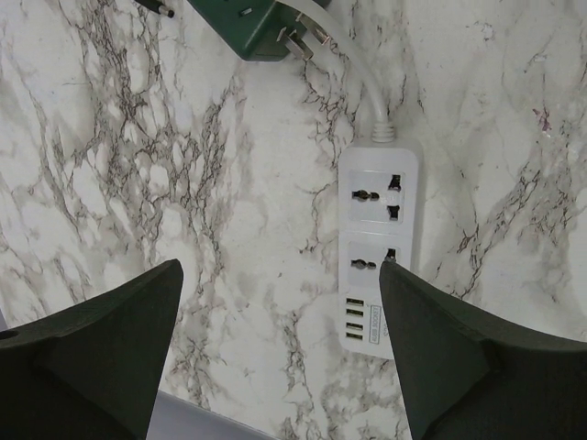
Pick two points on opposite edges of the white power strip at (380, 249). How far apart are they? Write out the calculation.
Actual size ≈ 4.8 cm
Edge pixels: (339, 249), (413, 249)
Size in the image = 413 − 339 = 74 px
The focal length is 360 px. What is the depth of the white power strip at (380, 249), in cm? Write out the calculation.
Depth = focal length × actual size ÷ size in the image = 360 × 4.8 ÷ 74 = 23.4 cm
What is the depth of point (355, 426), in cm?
35.4
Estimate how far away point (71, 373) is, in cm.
7.6
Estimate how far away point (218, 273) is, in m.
0.342
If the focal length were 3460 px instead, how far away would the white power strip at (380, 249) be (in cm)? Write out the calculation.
Depth = focal length × actual size ÷ size in the image = 3460 × 4.8 ÷ 74 = 224.4 cm
